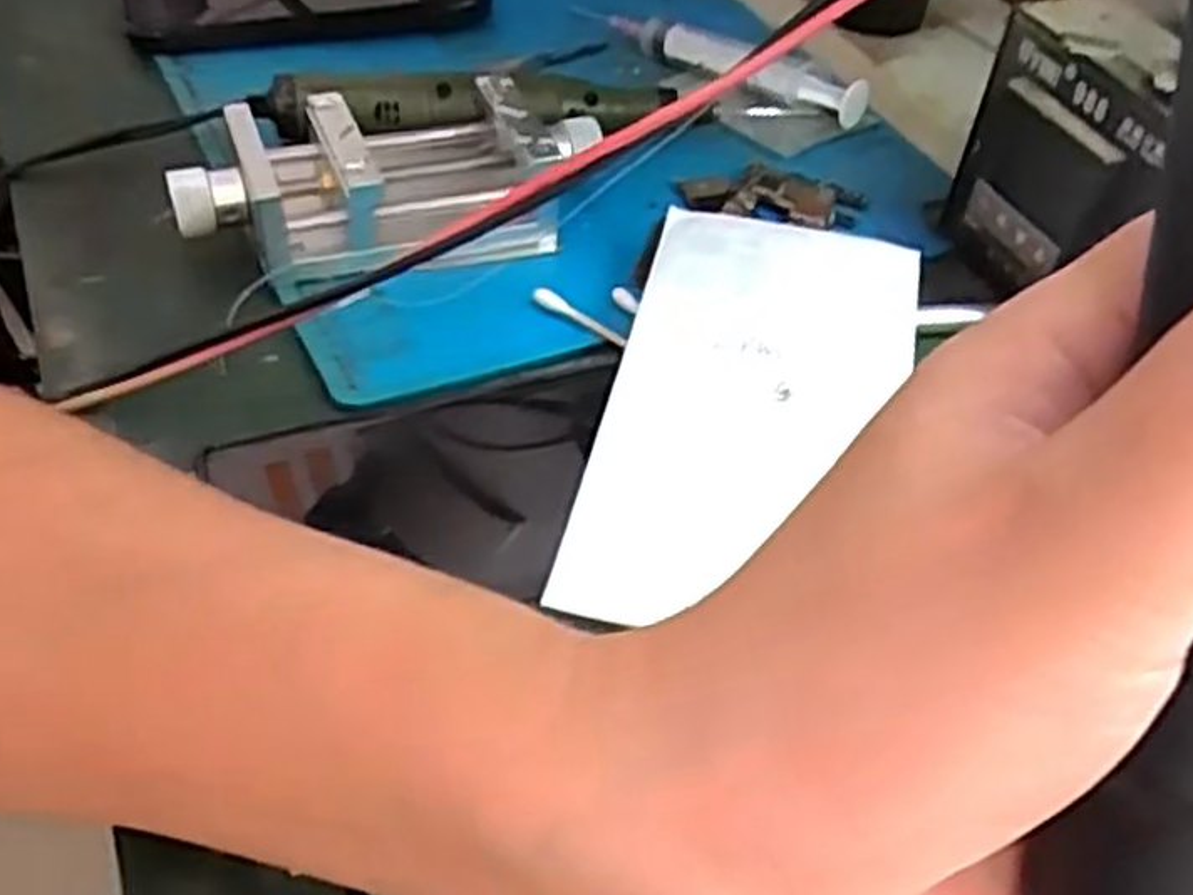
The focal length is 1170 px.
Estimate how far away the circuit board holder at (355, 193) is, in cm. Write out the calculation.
Endpoints: (165, 190), (602, 136)
Physical span: about 14.4 cm
Span in the image = sqrt((602 - 165)^2 + (190 - 136)^2) = 440 px
Distance = focal length * physical span / span in the image = 1170 * 14.4 / 440 = 38.3 cm
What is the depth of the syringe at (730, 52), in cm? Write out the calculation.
Endpoints: (610, 26), (867, 108)
Physical span: about 11.0 cm
Span in the image = sqrt((867 - 610)^2 + (108 - 26)^2) = 270 px
Distance = focal length * physical span / span in the image = 1170 * 11.0 / 270 = 47.7 cm
